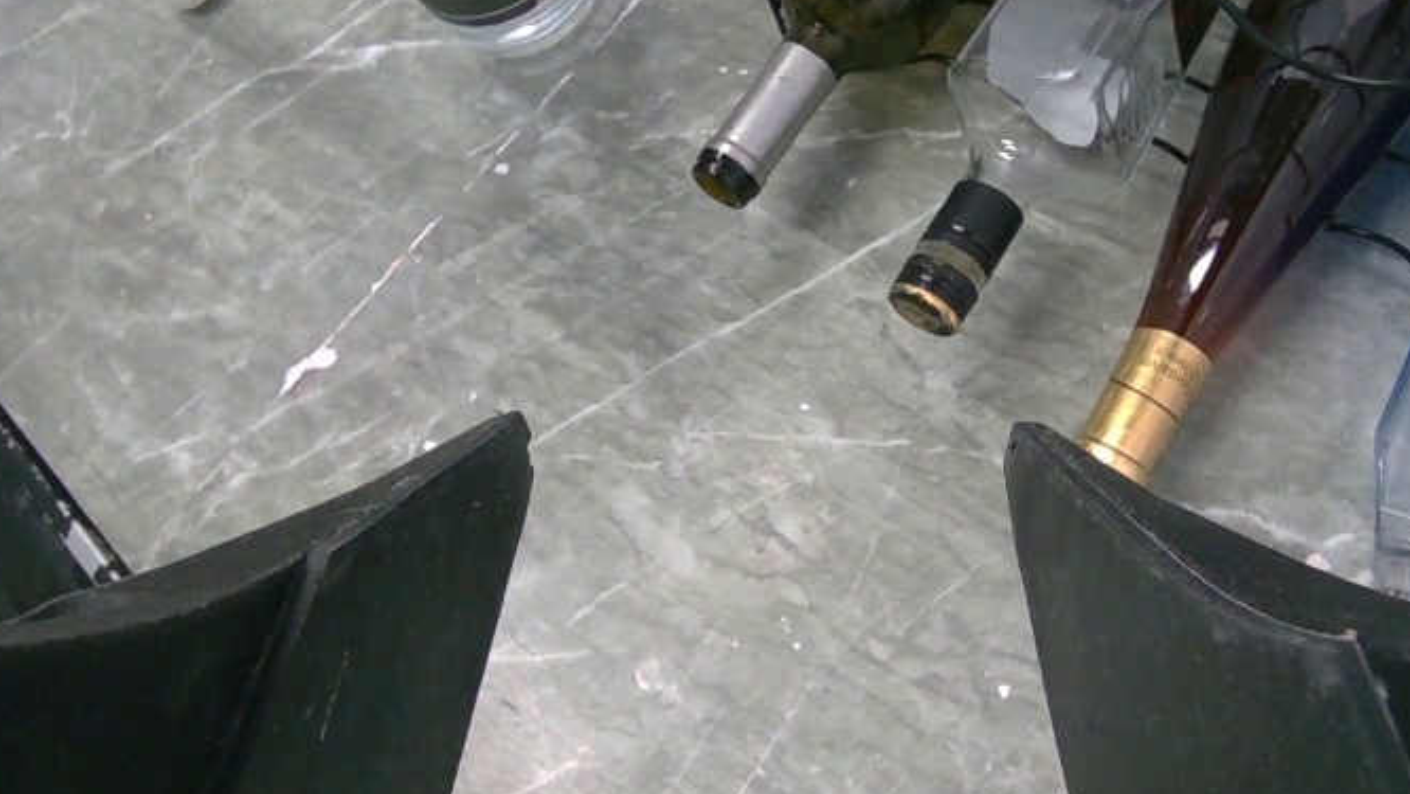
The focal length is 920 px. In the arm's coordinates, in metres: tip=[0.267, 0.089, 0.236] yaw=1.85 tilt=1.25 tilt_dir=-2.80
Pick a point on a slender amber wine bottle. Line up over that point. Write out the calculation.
Slender amber wine bottle: at (1294, 130)
Spot straight below the gripper: (894, 584)
Gap right in the image ≈ 0.155 m
Gap up in the image ≈ 0.150 m
Image right, in the arm's axes = (cos(yaw), sin(yaw)) = (cos(1.85), sin(1.85)) = (-0.276, 0.961)
Image up, in the arm's axes = (-sin(yaw), cos(yaw)) = (-0.961, -0.276)
Move = gap right × image right + gap up × image up = 0.155 × (-0.276, 0.961) + 0.150 × (-0.961, -0.276) = (-0.187, 0.108) m
Goal = tip + move = (0.267, 0.089) + (-0.187, 0.108) = (0.080, 0.197) m
Length of the move = √((-0.187)² + 0.108²) = 0.216 m
Lined up before moving (within 0.02 m)? 0.216 ≥ 0.02, so no
